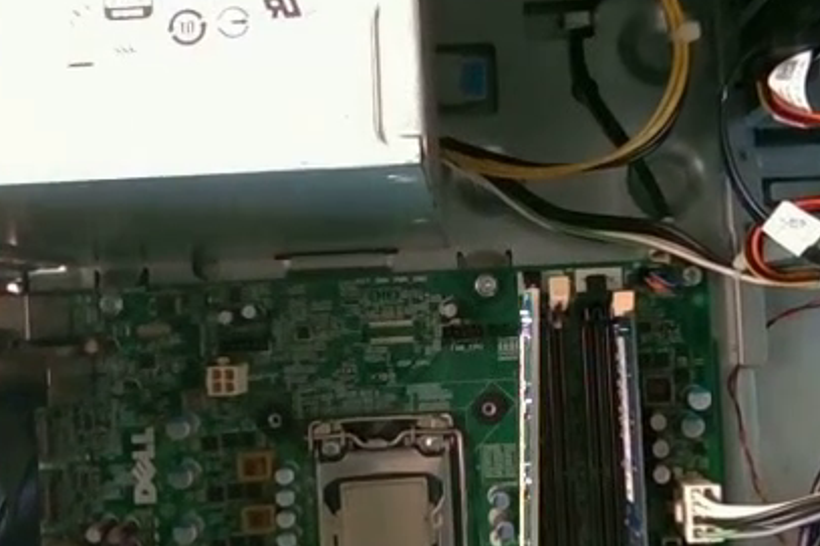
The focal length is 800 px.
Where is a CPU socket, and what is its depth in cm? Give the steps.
Pixel: (385, 468)
Endpoints: (320, 521), (458, 517)
Size in the image = sqrt((458 - 320)^2 + (521 - 517)^2) = 138 px
Physical size: about 4.8 cm
Distance = focal length * physical size / size in the image = 800 * 4.8 / 138 = 27.8 cm
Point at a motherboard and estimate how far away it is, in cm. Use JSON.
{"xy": [281, 468], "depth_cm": 27.9}
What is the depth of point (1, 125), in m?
0.140
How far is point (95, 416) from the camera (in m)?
0.281
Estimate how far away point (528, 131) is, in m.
0.298
